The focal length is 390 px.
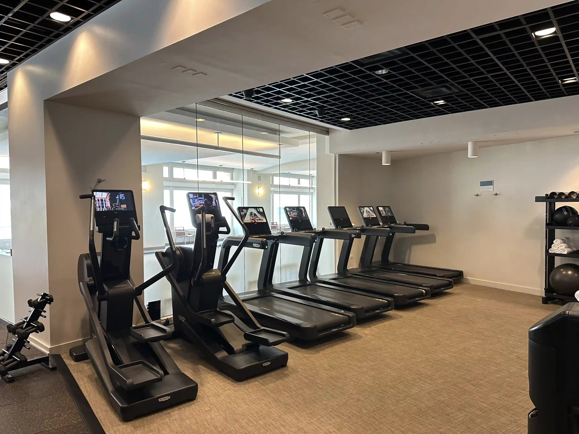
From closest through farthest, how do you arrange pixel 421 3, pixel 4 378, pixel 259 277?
1. pixel 421 3
2. pixel 4 378
3. pixel 259 277

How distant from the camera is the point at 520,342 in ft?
14.8

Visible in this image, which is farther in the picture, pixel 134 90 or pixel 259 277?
pixel 259 277

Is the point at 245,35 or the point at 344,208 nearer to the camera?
the point at 245,35

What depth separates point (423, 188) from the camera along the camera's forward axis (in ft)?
29.0

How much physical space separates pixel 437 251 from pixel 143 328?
6796 mm

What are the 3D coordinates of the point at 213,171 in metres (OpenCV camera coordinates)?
(-1.22, -0.72, 6.24)

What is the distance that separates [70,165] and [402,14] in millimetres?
3572

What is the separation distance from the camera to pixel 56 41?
152 inches

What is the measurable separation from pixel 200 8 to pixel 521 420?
3.69 m

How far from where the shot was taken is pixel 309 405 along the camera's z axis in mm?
3115

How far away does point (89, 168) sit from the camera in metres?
4.30

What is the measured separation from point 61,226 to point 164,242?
5.15 feet

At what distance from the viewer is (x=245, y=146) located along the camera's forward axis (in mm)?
6719

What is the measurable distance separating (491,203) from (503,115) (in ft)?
7.16

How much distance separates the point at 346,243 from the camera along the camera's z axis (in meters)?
7.36

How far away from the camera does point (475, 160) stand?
787 cm

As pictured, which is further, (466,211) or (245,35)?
(466,211)

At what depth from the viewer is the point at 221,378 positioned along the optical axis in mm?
3600

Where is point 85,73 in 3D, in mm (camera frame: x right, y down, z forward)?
(-1807, -1272, 3459)

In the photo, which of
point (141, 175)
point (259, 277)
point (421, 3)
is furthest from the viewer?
point (259, 277)

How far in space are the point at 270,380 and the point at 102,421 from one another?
1379 mm

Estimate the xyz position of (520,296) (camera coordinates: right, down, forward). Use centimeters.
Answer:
(405, 140, 686)
